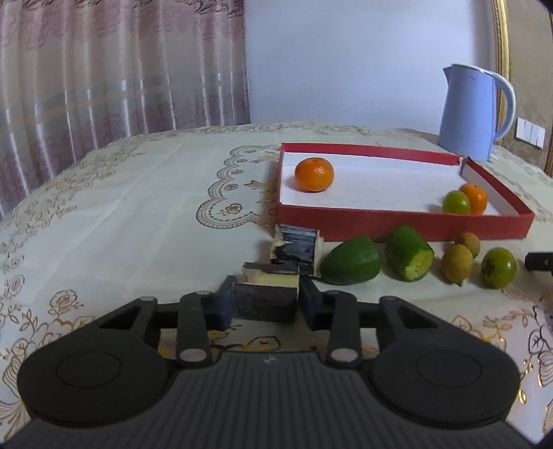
**Question:** If someone said the blue kettle is to the right of the small orange seen at <314, 173> in this photo, would they be right?
**Answer:** yes

**Question:** A rangefinder aimed at the blue kettle accidentally measured the green fruit seen at <408, 251> instead. Is the resulting reading for the blue kettle too high or too low?
**Answer:** too low

**Question:** If a horizontal line swept down the image from its top edge, which would it touch first, the blue kettle or the green fruit seen at <408, 251>?
**Answer:** the blue kettle

**Question:** Turn this picture upside down. Is the small orange seen at <314, 173> then on the right or left of the blue kettle?
**Answer:** right

**Question:** Suppose the lens is sharp at the distance of the small orange seen at <314, 173>. Is the green fruit seen at <408, 251> blurry from being behind the focus or in front of the focus?
**Answer:** in front of the focus

